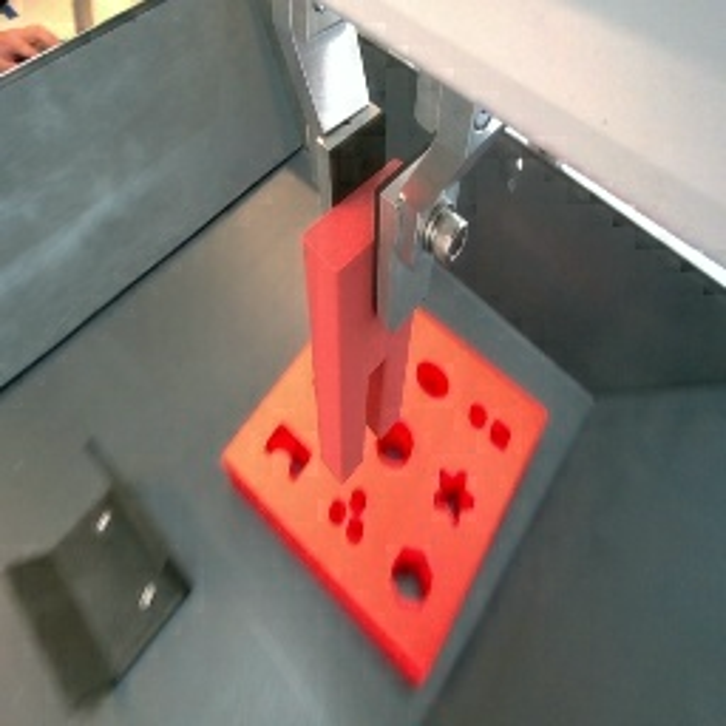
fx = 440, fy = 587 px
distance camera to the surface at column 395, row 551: 384 millimeters
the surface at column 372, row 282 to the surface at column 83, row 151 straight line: 544 millimeters
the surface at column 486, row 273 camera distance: 548 millimeters
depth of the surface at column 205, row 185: 605 millimeters
